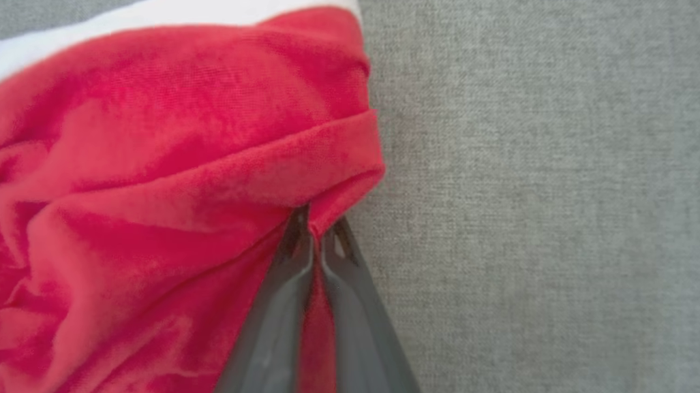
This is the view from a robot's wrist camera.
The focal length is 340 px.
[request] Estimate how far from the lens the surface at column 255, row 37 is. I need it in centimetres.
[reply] 6.5 cm
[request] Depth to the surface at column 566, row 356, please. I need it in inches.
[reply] 3.9 in
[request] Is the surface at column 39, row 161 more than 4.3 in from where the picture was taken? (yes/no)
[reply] No
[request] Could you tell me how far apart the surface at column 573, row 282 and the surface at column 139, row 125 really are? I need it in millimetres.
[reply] 117 mm
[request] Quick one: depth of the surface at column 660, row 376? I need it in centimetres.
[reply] 9.7 cm
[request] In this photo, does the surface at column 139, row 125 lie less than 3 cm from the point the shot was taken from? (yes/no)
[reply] No
